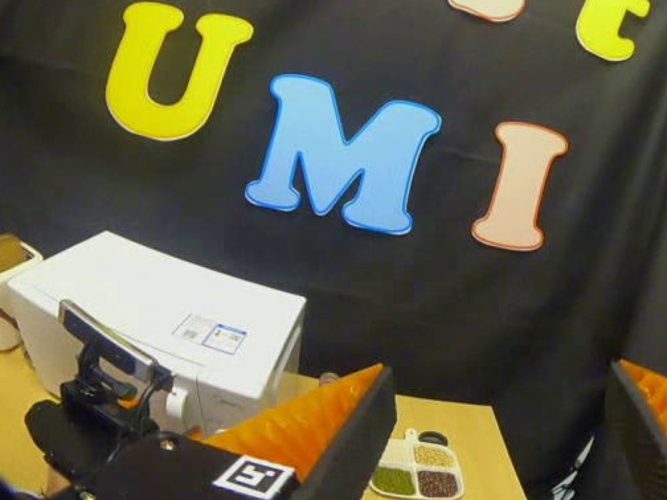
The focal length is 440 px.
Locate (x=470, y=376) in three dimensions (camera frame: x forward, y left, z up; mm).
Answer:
(873, -280, -325)

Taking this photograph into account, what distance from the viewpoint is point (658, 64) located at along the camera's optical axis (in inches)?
24.67

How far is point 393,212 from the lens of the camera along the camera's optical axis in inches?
31.38

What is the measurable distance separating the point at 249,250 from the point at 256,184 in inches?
5.80

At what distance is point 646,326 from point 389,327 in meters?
0.514

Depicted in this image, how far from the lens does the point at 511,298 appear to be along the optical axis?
0.815m

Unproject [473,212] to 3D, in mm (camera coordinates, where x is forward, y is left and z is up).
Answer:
(779, -267, 81)

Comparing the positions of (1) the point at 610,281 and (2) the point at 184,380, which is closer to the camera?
(2) the point at 184,380

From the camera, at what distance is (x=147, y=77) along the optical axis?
765 millimetres

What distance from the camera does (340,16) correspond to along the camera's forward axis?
704 millimetres

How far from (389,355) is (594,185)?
593 mm

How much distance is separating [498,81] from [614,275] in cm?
52.3

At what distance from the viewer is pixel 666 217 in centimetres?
62.9

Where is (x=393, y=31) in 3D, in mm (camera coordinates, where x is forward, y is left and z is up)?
(702, -83, 464)

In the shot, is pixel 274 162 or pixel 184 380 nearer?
pixel 184 380

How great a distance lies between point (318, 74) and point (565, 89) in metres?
0.496

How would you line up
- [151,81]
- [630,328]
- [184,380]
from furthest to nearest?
[151,81] > [630,328] > [184,380]

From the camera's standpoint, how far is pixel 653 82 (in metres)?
0.639

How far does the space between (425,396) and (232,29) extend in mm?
958

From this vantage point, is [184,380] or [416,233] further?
[416,233]

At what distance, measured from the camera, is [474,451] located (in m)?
0.668

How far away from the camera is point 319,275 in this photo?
0.848 m

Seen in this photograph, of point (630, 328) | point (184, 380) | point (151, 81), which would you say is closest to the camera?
point (184, 380)
